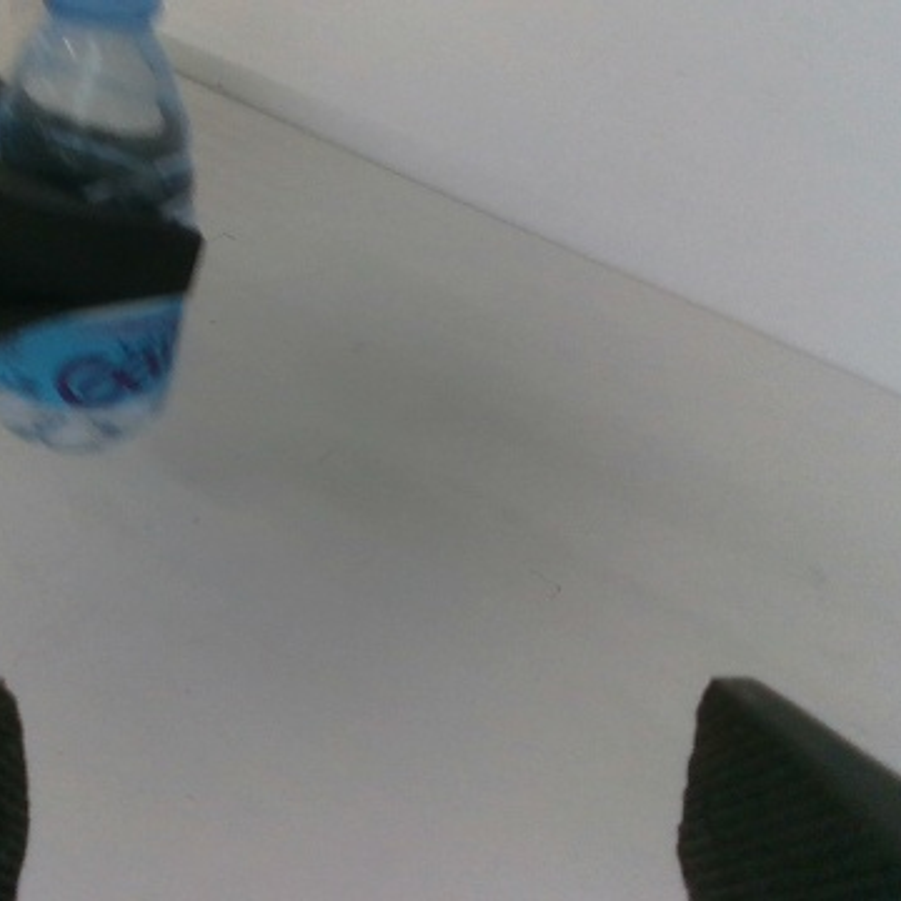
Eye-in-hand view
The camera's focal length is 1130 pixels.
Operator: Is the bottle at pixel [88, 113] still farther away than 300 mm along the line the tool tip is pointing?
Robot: No
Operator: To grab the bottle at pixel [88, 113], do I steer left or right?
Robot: left
